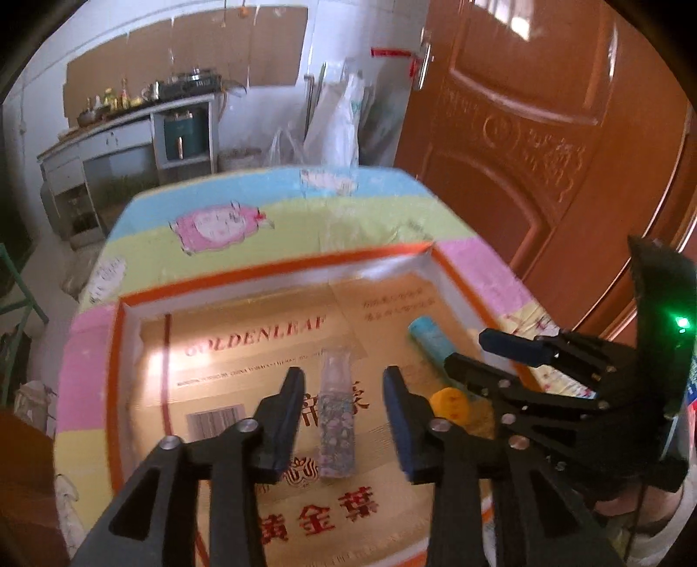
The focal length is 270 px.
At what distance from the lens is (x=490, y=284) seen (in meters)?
0.289

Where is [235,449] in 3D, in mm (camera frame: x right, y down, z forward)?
(-31, 40, 62)

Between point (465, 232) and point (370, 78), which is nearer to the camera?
point (465, 232)

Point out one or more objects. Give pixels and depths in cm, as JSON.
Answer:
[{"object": "brown wooden door", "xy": [545, 153], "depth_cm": 38.0}, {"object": "small floral-patterned bottle", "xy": [336, 419], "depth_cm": 14.1}, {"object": "lighter", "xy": [429, 340], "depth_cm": 19.8}, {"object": "shallow orange-rimmed tray", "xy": [270, 271], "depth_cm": 20.8}]

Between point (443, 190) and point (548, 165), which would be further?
point (443, 190)

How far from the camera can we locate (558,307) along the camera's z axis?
45.2 centimetres

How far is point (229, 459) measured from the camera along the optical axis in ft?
0.189

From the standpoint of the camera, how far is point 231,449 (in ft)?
0.202

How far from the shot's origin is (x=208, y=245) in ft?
0.859

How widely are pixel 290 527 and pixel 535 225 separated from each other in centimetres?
65.1

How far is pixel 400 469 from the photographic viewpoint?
0.472 feet

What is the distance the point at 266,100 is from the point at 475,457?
195.5 cm

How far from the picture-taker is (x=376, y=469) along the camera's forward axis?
142mm

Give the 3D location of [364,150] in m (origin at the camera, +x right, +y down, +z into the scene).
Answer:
(0.105, -0.879, 1.340)

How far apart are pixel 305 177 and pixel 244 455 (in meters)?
0.426

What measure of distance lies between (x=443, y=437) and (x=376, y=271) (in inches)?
7.72

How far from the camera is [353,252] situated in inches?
9.06

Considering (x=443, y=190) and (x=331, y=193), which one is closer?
(x=331, y=193)
